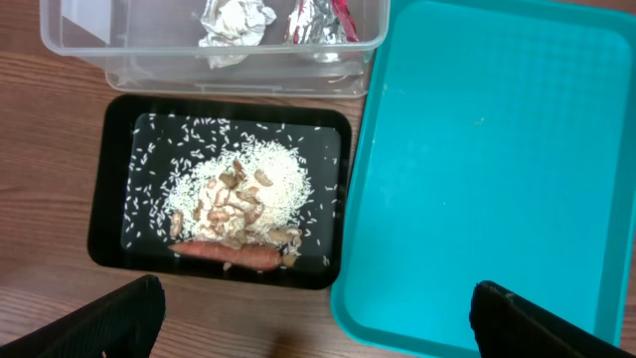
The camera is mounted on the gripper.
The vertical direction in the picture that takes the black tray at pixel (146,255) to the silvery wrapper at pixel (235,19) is up.
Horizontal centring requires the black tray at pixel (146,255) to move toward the right.
